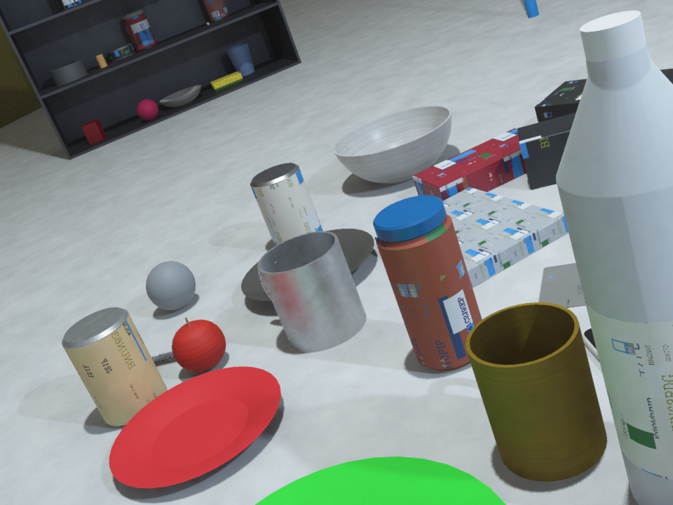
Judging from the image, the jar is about 16 cm long.
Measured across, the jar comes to 7 cm.
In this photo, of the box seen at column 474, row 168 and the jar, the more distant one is the box.
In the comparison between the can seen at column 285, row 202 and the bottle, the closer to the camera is the bottle.
